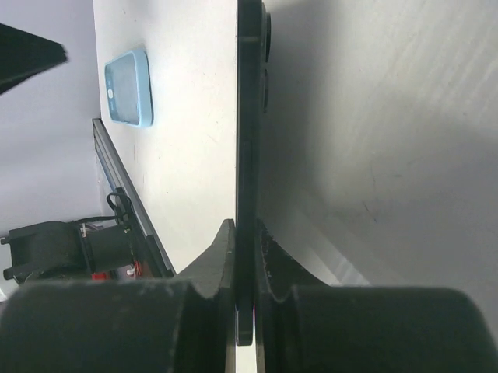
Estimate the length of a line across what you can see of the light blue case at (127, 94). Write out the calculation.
Physical span ≈ 8.0 cm
Endpoints: (124, 52), (131, 126)
Span in pixels = sqrt((131 - 124)^2 + (126 - 52)^2) = 74 px
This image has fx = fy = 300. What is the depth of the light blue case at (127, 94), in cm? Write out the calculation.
Depth = focal length * physical span / span in pixels = 300 * 8.0 / 74 = 32.4 cm
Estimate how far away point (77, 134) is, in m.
0.63
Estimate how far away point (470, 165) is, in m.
0.09
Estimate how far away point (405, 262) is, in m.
0.11
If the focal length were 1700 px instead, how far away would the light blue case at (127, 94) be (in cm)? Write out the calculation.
Depth = focal length * physical span / span in pixels = 1700 * 8.0 / 74 = 183.8 cm
